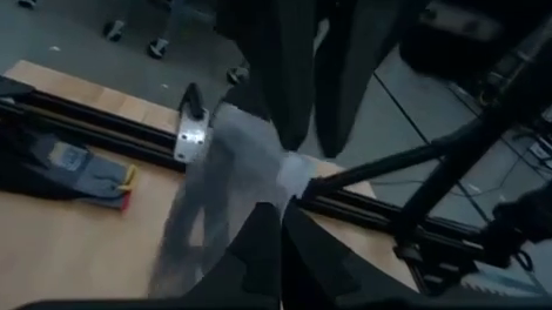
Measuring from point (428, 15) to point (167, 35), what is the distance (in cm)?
275.8

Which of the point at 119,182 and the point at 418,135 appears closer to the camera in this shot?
the point at 119,182

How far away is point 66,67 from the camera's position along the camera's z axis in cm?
205.3

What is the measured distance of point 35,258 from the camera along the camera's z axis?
0.39m

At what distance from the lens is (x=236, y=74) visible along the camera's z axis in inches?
112.88

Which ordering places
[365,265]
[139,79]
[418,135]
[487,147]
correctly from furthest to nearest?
1. [418,135]
2. [139,79]
3. [487,147]
4. [365,265]

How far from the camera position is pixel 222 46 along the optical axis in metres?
3.34

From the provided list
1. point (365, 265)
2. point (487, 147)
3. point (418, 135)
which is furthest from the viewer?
point (418, 135)

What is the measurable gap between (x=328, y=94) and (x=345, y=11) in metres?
0.03

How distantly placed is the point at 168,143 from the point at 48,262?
28.1 centimetres

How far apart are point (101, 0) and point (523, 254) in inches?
129.30

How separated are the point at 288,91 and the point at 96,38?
2.77 metres

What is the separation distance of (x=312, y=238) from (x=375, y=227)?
0.68 meters

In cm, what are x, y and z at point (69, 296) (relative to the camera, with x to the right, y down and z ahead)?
(-21.3, 14.7, 37.6)

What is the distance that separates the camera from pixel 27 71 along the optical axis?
638mm

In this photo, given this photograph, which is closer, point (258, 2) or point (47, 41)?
point (258, 2)

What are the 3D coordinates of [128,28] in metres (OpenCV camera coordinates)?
(-1.124, -0.962, 2.795)

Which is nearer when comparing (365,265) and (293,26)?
(365,265)

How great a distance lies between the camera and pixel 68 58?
2138mm

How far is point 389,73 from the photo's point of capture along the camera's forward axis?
5.01m

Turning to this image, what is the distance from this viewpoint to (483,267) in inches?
32.85

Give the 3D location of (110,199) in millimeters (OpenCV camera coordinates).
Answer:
(-216, 58, 481)

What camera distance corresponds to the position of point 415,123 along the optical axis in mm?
3841
